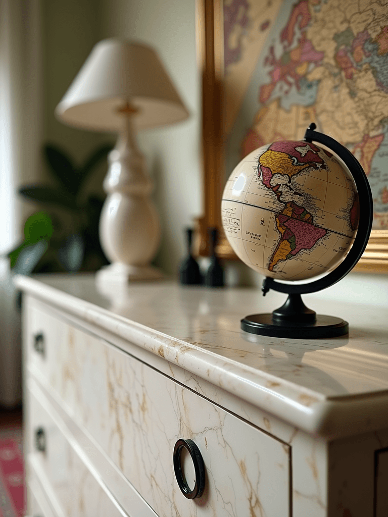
### Does the gap between the lens and the desktop globe exceed 200 centimeters? (Y/N)
N

### Looking at this photo, what's the depth of the black vase located at (x=214, y=263), in centimeters?
151.8

### Estimate the camera's range to the white lampshade. Measure in centimeters.
158.1

### How much depth separates the black globe stand located at (x=294, y=304) from the white table lamp located at (x=124, y=111), in centimeters?
65.6

